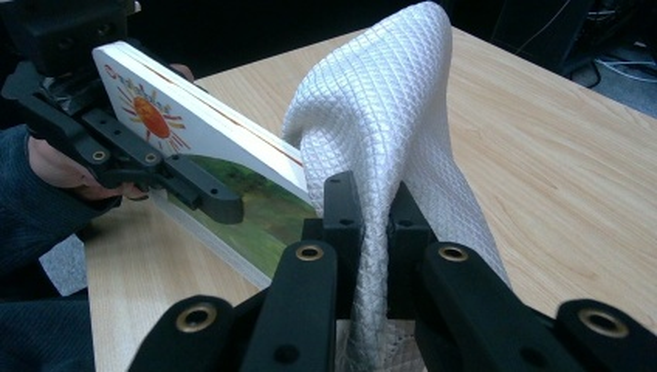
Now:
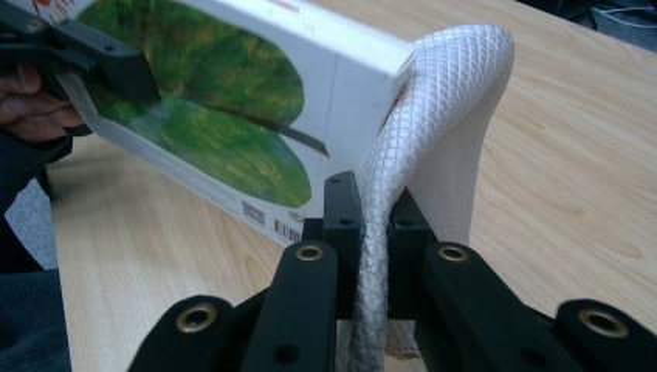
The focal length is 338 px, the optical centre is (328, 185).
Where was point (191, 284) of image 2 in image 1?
hidden
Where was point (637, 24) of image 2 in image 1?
[639, 77]
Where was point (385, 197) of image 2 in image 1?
moved
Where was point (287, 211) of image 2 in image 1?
hidden
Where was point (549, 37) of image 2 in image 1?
[560, 99]
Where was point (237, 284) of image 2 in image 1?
hidden
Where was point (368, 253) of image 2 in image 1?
moved
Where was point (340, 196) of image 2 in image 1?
on the gripper
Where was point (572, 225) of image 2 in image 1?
[586, 289]
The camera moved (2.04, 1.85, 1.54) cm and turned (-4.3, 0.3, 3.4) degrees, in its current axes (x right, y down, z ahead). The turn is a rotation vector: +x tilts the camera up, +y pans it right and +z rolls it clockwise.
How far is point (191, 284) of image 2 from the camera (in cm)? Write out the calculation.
In image 1: hidden, so can't triangulate
Depth by eye ~ 23.8 cm
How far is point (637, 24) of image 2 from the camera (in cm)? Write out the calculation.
In image 1: (639, 77)
Lens distortion: small
With the camera's turn undone = (639, 77) rotated by (4.3, -0.3, -3.4) degrees = (637, 30)
Parallax in y = 30 - 24 = 6 px, too small to triangulate
Depth by eye ~ 145.2 cm
